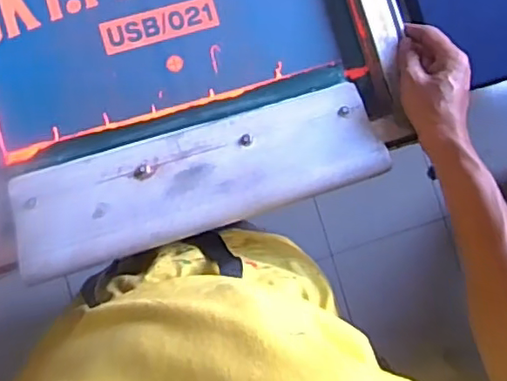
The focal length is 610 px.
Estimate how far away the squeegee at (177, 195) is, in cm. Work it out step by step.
Endpoints: (15, 232), (373, 130)
Actual size ≈ 35.2 cm
Size in the image = √((373 − 15)² + (232 − 130)²) = 372 px
Depth = focal length × actual size ÷ size in the image = 610 × 35.2 ÷ 372 = 57.7 cm
